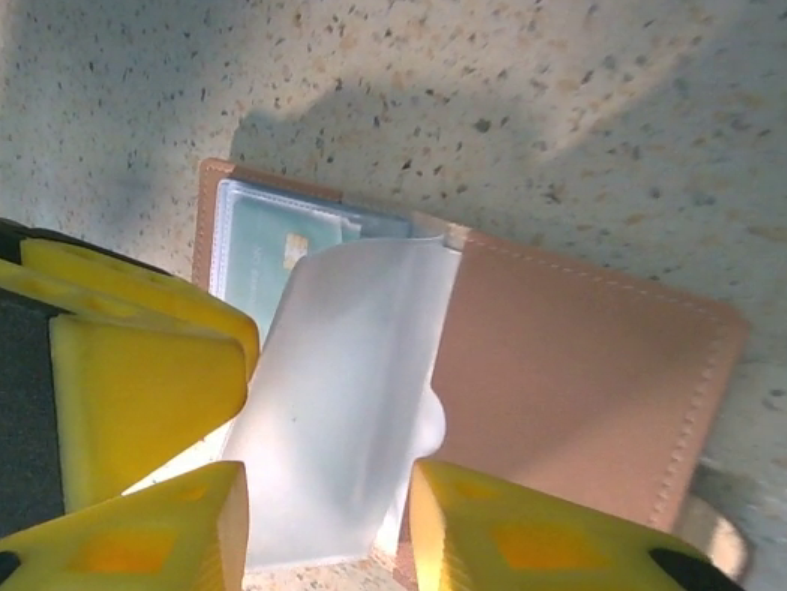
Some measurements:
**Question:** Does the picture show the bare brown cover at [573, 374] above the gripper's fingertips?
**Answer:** Yes

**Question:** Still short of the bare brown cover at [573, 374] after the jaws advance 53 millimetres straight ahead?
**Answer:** No

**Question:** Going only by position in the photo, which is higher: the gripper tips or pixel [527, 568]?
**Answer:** The gripper tips

